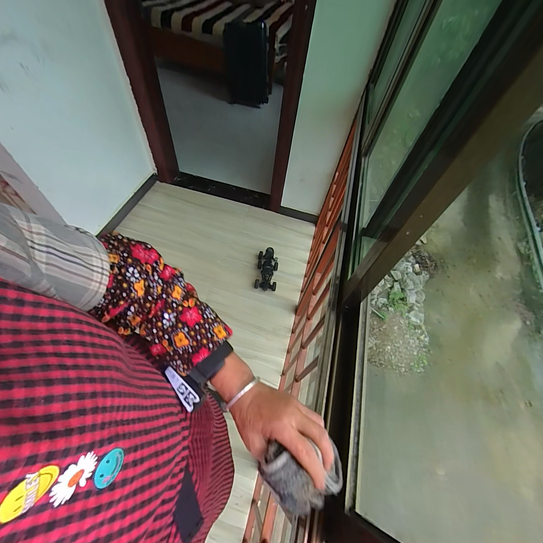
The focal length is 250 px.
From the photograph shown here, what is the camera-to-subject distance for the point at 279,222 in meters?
1.937

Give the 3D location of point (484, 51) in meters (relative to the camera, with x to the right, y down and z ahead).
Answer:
(0.862, -0.892, 1.039)

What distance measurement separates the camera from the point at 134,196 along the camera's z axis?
5.891 ft

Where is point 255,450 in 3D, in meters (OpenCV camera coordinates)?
(-0.019, 0.212, 0.298)

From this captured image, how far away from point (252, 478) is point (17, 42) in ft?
6.235

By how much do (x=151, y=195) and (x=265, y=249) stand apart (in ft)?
3.199

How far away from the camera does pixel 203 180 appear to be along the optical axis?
2060 mm

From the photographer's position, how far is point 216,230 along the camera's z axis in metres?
1.758

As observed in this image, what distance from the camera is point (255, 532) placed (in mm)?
982

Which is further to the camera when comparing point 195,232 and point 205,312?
point 195,232

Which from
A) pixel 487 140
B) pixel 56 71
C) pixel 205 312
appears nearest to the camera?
pixel 487 140

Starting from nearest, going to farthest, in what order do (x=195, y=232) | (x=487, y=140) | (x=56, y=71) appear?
(x=487, y=140) < (x=56, y=71) < (x=195, y=232)

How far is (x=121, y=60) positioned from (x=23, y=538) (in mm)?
1879

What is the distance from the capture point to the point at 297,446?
28.4cm

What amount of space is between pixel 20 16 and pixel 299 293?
165.9 centimetres

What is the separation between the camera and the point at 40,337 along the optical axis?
160mm

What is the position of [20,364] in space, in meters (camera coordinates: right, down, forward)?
(-0.143, 0.053, 0.141)

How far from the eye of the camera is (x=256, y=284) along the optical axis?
5.176 feet

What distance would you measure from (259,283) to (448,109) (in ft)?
4.700

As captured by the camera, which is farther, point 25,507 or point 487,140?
point 487,140

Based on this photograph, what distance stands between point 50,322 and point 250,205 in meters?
1.871

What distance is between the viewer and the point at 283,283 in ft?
5.360

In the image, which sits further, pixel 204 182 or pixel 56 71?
pixel 204 182
